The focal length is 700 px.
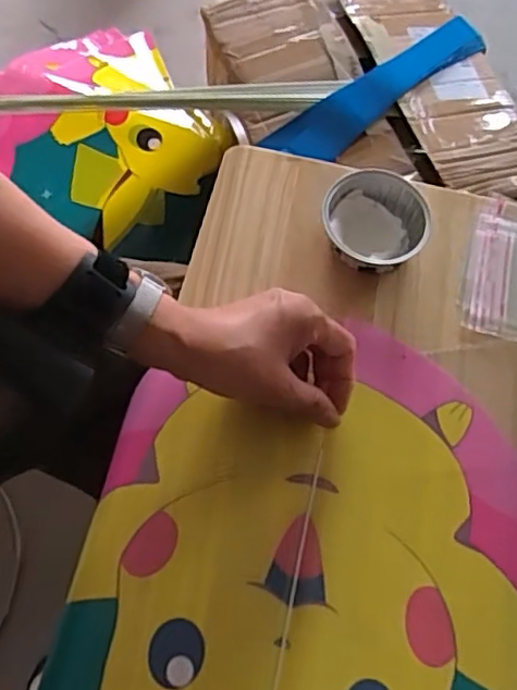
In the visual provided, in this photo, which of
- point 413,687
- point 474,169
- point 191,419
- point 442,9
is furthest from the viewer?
point 442,9

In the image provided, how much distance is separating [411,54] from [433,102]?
0.074 metres

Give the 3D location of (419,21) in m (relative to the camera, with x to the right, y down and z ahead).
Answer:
(0.222, -0.446, 0.921)

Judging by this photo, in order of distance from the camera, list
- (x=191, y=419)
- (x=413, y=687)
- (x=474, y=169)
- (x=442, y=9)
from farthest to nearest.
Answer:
(x=442, y=9), (x=474, y=169), (x=191, y=419), (x=413, y=687)

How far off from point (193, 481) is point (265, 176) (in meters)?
0.256

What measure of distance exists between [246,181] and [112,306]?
22.7 cm

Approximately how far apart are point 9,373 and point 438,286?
32.1 centimetres

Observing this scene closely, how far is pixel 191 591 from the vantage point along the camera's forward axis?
1.506 feet

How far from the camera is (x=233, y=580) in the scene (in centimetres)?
46.2

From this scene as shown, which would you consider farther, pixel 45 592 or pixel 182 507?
pixel 45 592

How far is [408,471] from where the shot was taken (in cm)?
49.1

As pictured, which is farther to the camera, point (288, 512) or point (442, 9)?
point (442, 9)

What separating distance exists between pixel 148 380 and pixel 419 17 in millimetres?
699

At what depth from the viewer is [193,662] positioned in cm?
44.8

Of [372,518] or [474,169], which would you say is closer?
[372,518]

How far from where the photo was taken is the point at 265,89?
2.700 ft

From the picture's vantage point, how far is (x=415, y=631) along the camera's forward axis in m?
0.455

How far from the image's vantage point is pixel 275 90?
32.54 inches

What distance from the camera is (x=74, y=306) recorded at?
0.393m

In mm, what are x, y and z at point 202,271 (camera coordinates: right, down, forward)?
(-45, -60, 562)

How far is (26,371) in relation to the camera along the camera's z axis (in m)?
0.403

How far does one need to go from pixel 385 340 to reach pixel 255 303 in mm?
125

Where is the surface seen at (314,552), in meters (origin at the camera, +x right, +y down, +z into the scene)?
(0.036, 0.133, 0.468)
